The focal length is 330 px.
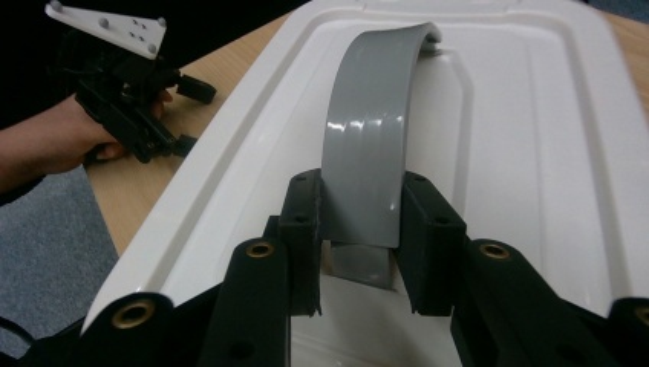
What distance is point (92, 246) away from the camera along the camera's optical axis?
3.404ft

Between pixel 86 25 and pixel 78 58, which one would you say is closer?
pixel 86 25

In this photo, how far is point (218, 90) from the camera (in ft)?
1.361

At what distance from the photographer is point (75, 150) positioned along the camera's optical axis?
314 mm

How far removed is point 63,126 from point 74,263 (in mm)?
932

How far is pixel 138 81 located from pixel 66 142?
0.308 ft

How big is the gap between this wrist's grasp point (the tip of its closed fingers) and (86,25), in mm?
258

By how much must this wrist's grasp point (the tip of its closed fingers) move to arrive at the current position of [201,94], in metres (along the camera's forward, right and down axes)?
(0.272, -0.151, -0.110)

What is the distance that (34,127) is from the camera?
302mm

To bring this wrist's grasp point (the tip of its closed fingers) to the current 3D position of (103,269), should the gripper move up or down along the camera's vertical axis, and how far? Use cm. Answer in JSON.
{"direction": "down", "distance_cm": 25.3}

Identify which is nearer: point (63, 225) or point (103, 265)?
point (103, 265)

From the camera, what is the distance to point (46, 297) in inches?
37.59

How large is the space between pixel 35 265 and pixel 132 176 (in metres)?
1.003

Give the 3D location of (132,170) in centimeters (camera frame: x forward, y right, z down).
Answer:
(35.0, -20.3, -1.3)

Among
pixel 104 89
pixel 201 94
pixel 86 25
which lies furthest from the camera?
pixel 201 94

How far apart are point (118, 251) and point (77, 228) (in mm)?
1014

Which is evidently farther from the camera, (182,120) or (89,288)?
(89,288)

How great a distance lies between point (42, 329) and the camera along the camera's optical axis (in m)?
0.903

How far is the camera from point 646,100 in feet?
0.994

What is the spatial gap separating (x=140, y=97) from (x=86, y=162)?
12.9cm

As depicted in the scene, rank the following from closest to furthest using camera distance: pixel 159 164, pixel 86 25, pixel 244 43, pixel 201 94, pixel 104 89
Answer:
pixel 86 25, pixel 104 89, pixel 159 164, pixel 201 94, pixel 244 43

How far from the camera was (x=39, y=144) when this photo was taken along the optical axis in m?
0.302

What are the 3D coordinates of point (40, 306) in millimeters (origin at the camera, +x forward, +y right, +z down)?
(941, -807, 352)

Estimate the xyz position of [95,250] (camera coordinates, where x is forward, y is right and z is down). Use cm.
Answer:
(102.9, -71.1, 20.9)

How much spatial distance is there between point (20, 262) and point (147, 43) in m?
1.169

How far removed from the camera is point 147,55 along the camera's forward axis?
26.7cm
